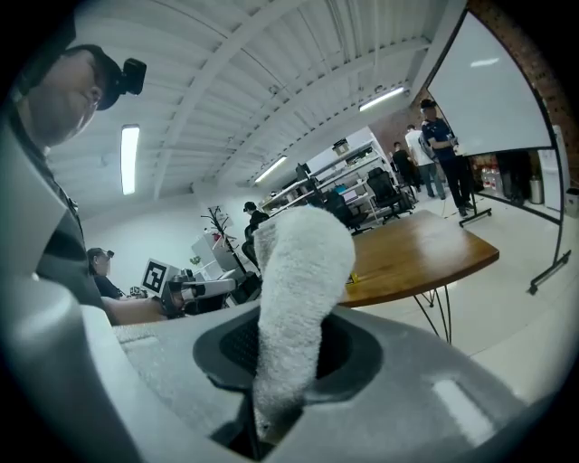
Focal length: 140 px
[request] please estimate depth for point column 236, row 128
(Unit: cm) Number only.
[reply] 199.5
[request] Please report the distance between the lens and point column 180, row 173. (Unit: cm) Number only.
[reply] 219.8
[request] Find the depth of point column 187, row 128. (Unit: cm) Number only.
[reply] 142.1
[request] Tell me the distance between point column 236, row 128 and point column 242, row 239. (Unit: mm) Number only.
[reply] 2396
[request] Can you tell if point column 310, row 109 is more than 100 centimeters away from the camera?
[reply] yes
